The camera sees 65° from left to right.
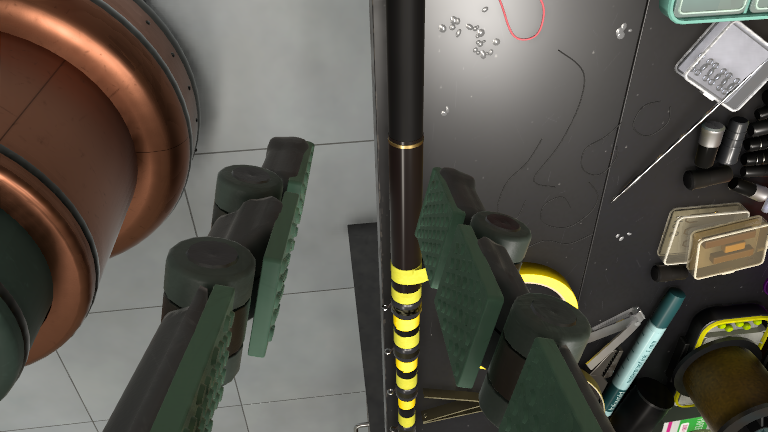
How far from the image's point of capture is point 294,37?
1.04m

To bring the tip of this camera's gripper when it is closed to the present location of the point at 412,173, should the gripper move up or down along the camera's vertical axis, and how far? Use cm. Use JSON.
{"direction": "up", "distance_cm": 2.3}

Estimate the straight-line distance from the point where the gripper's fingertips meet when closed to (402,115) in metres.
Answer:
0.14

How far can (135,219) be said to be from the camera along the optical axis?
989mm

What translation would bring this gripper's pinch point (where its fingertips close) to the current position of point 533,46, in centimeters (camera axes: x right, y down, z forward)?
(8.0, -8.6, 13.3)

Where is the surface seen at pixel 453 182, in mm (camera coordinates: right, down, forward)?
(20, -10, 175)

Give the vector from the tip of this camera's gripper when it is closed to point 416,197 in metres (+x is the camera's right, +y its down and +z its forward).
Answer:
(0.022, -0.011, 0.158)

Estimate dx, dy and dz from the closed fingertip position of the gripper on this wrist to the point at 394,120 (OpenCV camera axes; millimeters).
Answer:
(10, -49, 131)

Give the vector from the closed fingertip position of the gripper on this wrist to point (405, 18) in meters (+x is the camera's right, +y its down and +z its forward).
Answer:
(0.014, -0.089, 0.099)

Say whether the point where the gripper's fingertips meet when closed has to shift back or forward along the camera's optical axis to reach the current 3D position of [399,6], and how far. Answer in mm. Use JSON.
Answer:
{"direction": "forward", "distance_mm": 96}

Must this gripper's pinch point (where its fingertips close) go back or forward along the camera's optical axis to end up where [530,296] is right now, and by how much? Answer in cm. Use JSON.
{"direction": "back", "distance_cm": 4.7}

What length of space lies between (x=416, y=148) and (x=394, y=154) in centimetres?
1.2

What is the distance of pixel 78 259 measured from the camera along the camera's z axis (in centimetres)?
69.7

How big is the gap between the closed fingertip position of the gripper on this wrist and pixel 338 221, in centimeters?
112.0

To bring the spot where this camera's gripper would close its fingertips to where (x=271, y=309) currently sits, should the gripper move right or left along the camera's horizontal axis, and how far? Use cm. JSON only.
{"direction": "left", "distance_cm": 1.8}

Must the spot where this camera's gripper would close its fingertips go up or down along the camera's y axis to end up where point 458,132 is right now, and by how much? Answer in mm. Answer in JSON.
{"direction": "up", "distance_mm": 46}

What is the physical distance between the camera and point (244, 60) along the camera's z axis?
105.6 centimetres

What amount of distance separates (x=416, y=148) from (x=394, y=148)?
0.01m

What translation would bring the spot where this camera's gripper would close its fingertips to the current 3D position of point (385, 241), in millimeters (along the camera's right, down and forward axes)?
(5, 15, 197)

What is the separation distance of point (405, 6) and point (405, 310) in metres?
0.19
